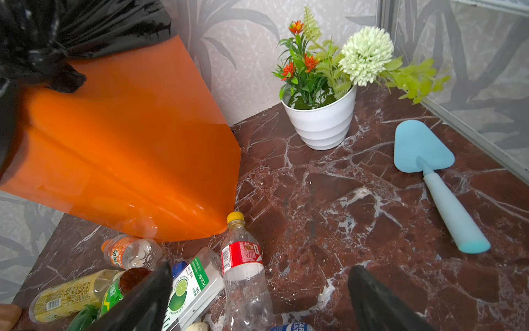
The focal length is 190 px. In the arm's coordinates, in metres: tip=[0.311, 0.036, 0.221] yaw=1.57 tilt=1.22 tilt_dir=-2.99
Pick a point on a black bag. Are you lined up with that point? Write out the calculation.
Black bag: pixel (50, 31)
Where the gripper would land if lowered vertically: (320, 314)
Error right in the picture ≈ -0.094 m
Error up in the picture ≈ 0.119 m
Picture right, in the arm's axes = (cos(yaw), sin(yaw)) = (cos(1.57), sin(1.57)) = (0.001, 1.000)
Picture up, in the arm's axes = (-sin(yaw), cos(yaw)) = (-1.000, 0.001)
Move = error right × picture right + error up × picture up = -0.094 × (0.001, 1.000) + 0.119 × (-1.000, 0.001) = (-0.119, -0.094) m
Target = tip + move = (0.311, 0.036) + (-0.119, -0.094) = (0.192, -0.058) m
Distance to move = √((-0.119)² + (-0.094)²) = 0.152 m
Lined up (within 0.02 m)? 0.152 ≥ 0.02, so no
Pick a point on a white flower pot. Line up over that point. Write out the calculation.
White flower pot: pixel (322, 124)
Where the gripper would land if lowered vertically: (320, 314)
Error right in the picture ≈ 0.070 m
Error up in the picture ≈ 0.233 m
Picture right, in the arm's axes = (cos(yaw), sin(yaw)) = (cos(1.57), sin(1.57)) = (0.001, 1.000)
Picture up, in the arm's axes = (-sin(yaw), cos(yaw)) = (-1.000, 0.001)
Move = error right × picture right + error up × picture up = 0.070 × (0.001, 1.000) + 0.233 × (-1.000, 0.001) = (-0.233, 0.070) m
Target = tip + move = (0.311, 0.036) + (-0.233, 0.070) = (0.078, 0.106) m
Distance to move = √((-0.233)² + 0.070²) = 0.243 m
Lined up before the move (within 0.02 m)? 0.243 ≥ 0.02, so no
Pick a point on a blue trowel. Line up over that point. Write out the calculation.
Blue trowel: pixel (423, 154)
Where the gripper would land if lowered vertically: (320, 314)
Error right in the picture ≈ 0.205 m
Error up in the picture ≈ 0.183 m
Picture right, in the arm's axes = (cos(yaw), sin(yaw)) = (cos(1.57), sin(1.57)) = (0.001, 1.000)
Picture up, in the arm's axes = (-sin(yaw), cos(yaw)) = (-1.000, 0.001)
Move = error right × picture right + error up × picture up = 0.205 × (0.001, 1.000) + 0.183 × (-1.000, 0.001) = (-0.183, 0.205) m
Target = tip + move = (0.311, 0.036) + (-0.183, 0.205) = (0.128, 0.241) m
Distance to move = √((-0.183)² + 0.205²) = 0.275 m
Lined up before the move (within 0.02 m)? 0.275 ≥ 0.02, so no
